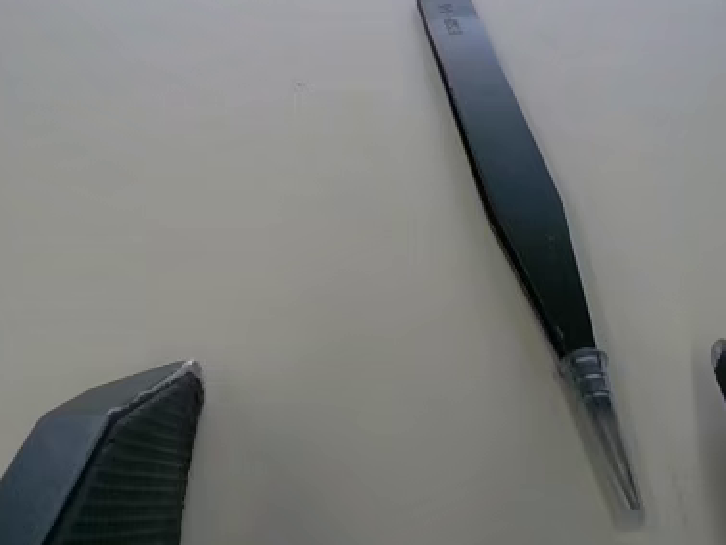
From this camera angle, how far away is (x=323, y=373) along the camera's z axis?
105 mm

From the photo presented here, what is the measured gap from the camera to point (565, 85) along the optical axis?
14.1 cm

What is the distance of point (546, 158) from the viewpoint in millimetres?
130

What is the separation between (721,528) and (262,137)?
0.092 meters

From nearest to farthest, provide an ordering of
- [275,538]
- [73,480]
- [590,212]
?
[73,480], [275,538], [590,212]

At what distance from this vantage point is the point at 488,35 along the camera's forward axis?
14.6 cm

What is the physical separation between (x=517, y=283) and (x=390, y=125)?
0.122ft

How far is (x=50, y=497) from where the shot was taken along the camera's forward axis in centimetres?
6.4

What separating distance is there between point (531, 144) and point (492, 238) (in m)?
0.019

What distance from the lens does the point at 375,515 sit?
94 millimetres

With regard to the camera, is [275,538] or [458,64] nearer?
[275,538]

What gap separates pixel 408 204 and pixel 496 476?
4.6 centimetres

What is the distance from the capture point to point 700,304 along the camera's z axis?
11.5 centimetres

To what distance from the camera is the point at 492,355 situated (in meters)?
0.108

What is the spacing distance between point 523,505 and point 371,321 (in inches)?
1.31

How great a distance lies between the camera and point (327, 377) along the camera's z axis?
0.105 meters

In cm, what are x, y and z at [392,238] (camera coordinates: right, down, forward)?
(0.5, -0.5, 11.9)

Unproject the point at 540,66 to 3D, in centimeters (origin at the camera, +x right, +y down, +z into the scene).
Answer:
(3.3, -3.9, 14.3)

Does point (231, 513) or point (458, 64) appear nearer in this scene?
point (231, 513)

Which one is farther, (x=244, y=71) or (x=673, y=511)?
(x=244, y=71)

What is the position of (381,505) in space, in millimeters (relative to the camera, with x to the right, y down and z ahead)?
(2, 30, 95)

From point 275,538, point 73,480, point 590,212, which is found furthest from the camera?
point 590,212
